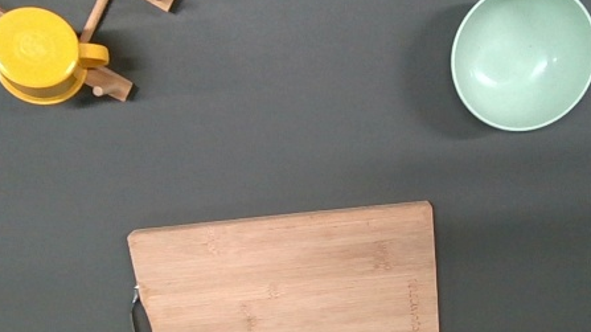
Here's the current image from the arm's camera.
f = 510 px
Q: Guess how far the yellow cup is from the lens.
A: Close to 419 millimetres.
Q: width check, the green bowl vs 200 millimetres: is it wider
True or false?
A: False
